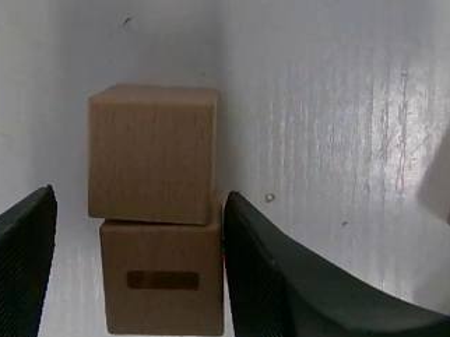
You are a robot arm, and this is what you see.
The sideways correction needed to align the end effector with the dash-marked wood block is 0.7 centimeters right.
